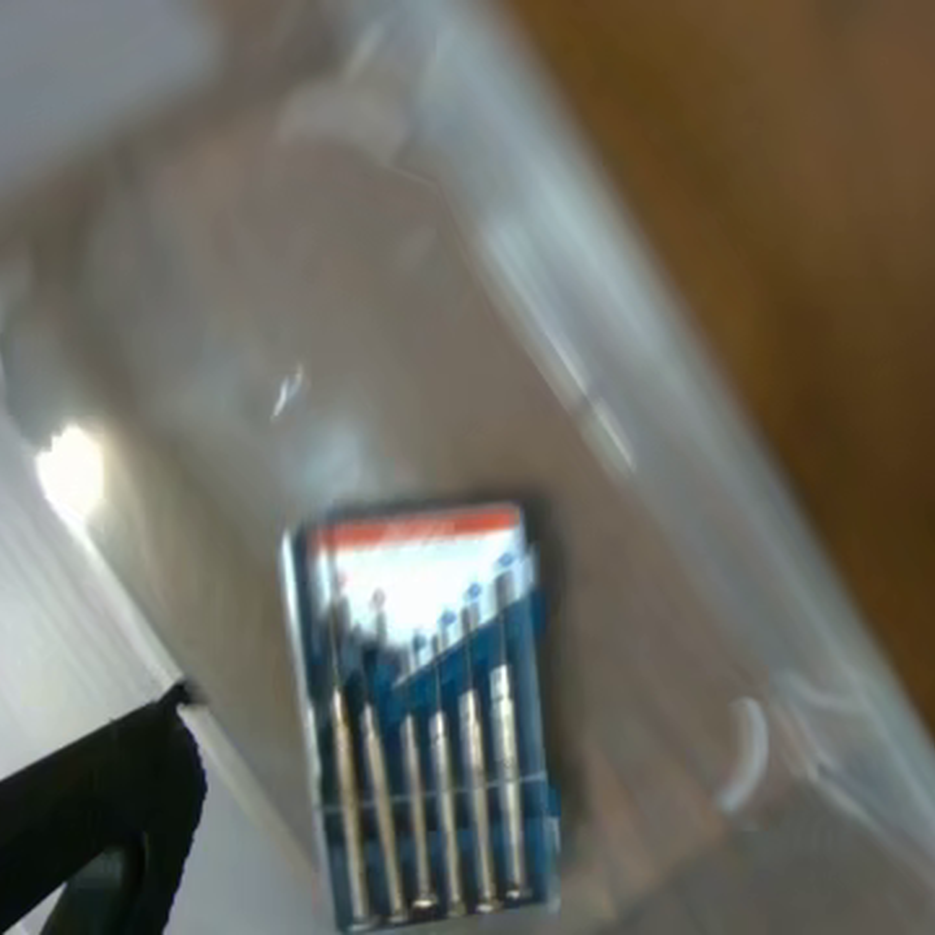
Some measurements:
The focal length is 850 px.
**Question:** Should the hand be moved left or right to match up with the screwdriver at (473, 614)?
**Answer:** Left

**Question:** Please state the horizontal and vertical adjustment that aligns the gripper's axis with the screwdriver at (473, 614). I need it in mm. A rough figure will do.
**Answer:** Left by 40 mm, down by 85 mm

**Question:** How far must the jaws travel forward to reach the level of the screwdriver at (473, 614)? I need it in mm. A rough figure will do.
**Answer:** 154 mm

